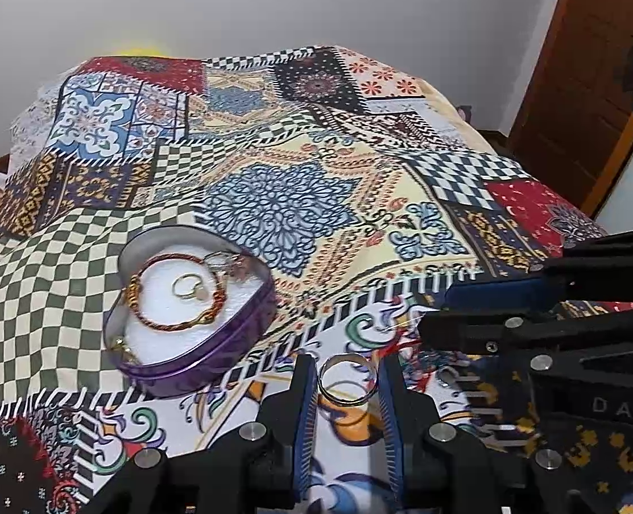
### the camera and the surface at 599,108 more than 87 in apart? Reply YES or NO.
NO

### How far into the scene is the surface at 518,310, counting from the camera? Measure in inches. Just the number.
4.4

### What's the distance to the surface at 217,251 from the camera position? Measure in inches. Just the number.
8.2

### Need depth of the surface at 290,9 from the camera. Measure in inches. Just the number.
43.5

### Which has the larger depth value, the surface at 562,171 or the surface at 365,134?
surface at 562,171

